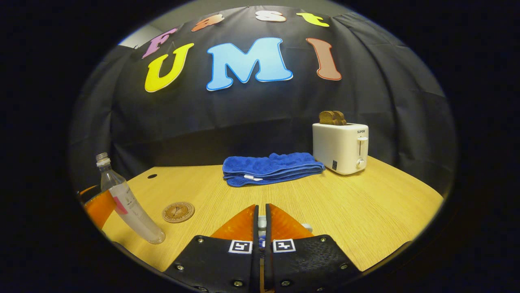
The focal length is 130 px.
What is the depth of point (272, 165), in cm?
43.8
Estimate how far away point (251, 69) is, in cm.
47.0
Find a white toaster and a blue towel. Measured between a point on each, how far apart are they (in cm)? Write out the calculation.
White toaster: at (340, 141), depth ~ 32.4 cm
Blue towel: at (280, 168), depth ~ 39.9 cm
Difference in the image plane ~ 19.1 cm
Depth difference = 39.9 - 32.4 = 7.5 cm
Straight-line distance = sqrt(difference in the image plane**2 + depth difference**2) = sqrt(19.1**2 + 7.5**2) = 20.5 cm
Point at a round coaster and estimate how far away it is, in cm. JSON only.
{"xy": [179, 211], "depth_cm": 23.1}
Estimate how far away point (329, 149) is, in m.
0.386
